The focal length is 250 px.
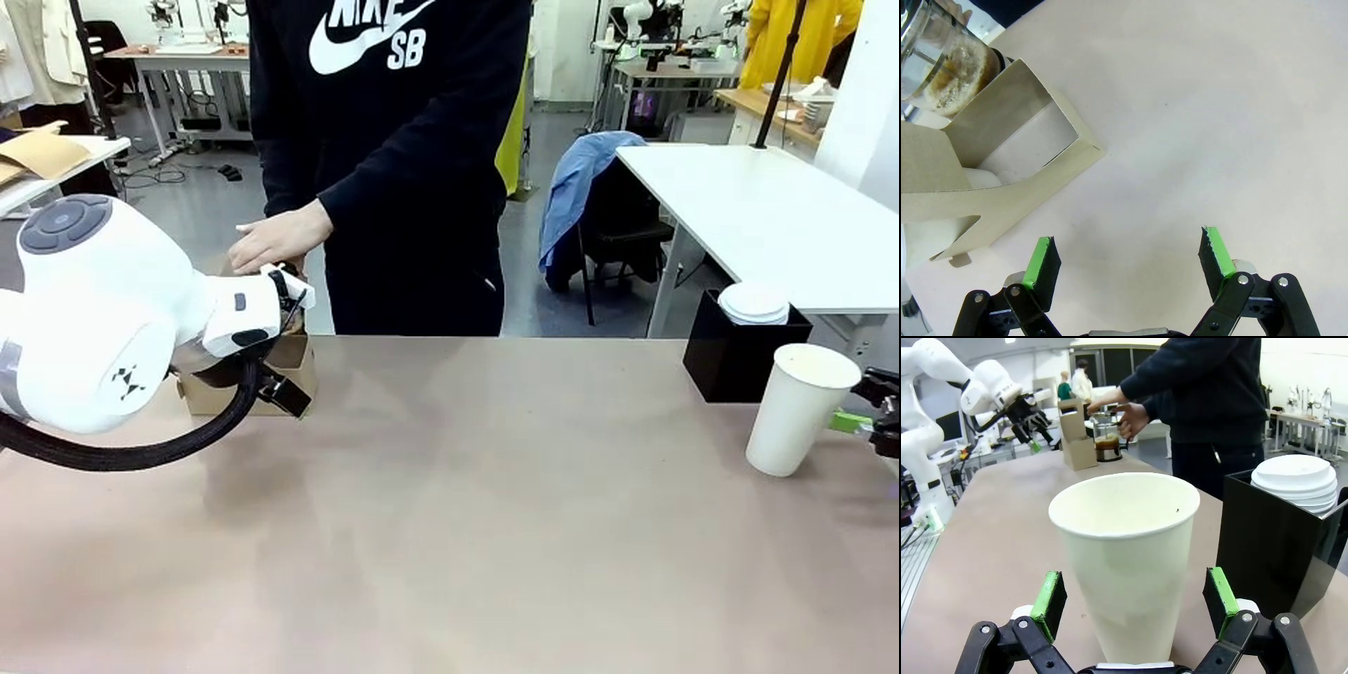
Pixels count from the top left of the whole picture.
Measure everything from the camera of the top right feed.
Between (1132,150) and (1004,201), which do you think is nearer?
(1004,201)

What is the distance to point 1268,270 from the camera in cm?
21.5

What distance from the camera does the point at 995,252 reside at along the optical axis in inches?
10.14

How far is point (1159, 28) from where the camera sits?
254 mm

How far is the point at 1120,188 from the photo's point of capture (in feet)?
0.801

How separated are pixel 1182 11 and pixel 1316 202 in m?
0.263

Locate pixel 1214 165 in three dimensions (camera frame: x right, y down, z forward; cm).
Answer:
(8.7, -0.6, 23.3)

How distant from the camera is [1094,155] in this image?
0.234 metres

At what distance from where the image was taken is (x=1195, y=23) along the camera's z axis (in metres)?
0.249

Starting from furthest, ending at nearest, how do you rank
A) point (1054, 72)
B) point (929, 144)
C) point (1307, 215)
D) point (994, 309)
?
1. point (1054, 72)
2. point (1307, 215)
3. point (929, 144)
4. point (994, 309)

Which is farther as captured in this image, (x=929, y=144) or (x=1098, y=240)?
(x=1098, y=240)

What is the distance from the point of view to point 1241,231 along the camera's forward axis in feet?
0.734

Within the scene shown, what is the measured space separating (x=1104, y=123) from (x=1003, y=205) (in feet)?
0.418

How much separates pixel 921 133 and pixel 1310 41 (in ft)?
1.364

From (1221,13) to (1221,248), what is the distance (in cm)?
27.3

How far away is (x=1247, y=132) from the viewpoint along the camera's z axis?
0.759 ft

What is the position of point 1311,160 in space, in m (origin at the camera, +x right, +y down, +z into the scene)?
(0.198, -0.012, 0.218)
